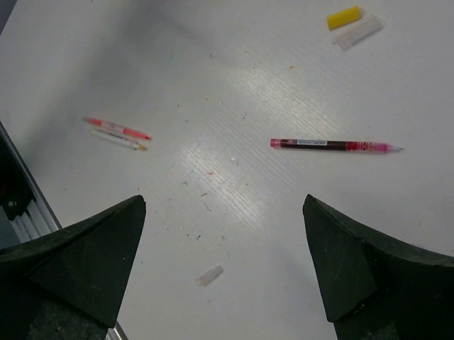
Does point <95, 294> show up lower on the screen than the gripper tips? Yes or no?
Yes
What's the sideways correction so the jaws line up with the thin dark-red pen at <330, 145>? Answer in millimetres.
right 100
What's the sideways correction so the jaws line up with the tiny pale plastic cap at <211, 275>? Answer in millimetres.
left 20
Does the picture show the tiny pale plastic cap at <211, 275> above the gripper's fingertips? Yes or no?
No
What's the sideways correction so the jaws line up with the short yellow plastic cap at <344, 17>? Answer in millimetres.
right 117
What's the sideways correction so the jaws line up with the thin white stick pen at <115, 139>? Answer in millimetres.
left 168
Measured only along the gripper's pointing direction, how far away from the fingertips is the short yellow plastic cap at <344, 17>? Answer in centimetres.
21.7
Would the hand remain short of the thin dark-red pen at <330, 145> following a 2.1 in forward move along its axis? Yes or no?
Yes
